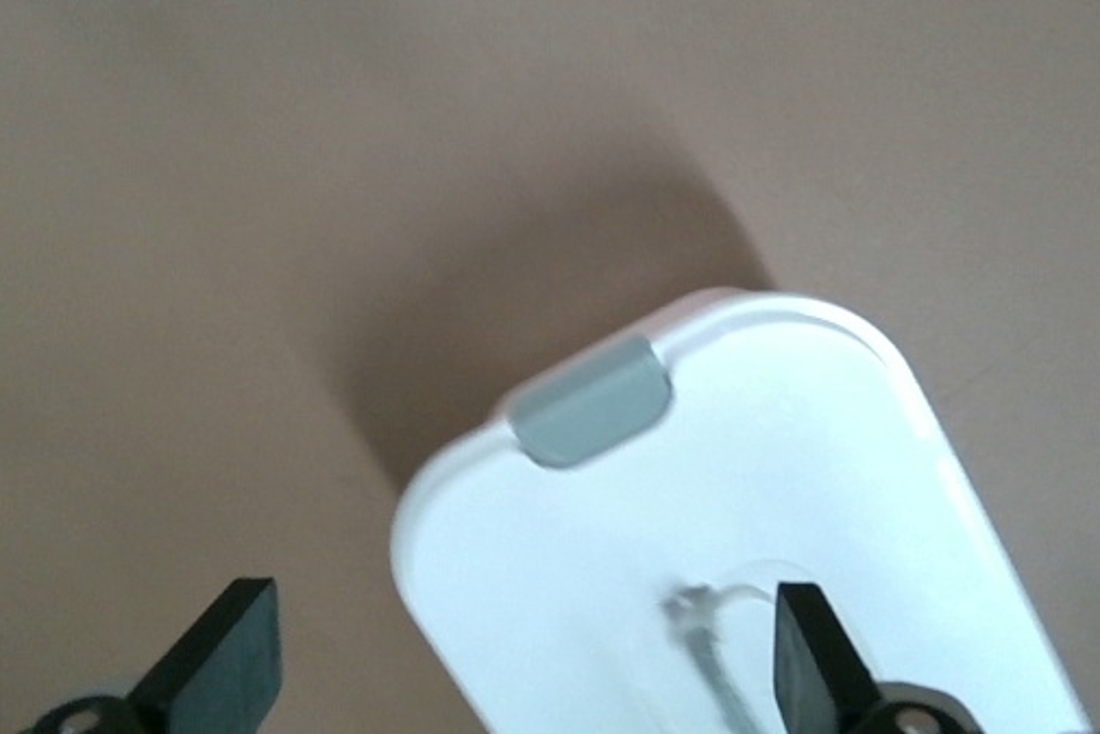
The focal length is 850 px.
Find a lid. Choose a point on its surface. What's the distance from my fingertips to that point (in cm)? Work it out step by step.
Where the fingertips would meet: at (526, 627), depth: about 16.4 cm
Lid: at (595, 549), depth: about 35.6 cm
Forward = object depth - fingertip depth = 35.6 - 16.4 = 19.2 cm
Right of the fingertips: about 1.7 cm
Down from the fingertips: about 4.0 cm
Straight-line distance = sqrt(forward^2 + right^2 + down^2) = sqrt(19.2^2 + 1.7^2 + 4.0^2) = 19.7 cm
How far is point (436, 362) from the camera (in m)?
0.493
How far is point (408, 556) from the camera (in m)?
0.358
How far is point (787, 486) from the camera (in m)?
0.349
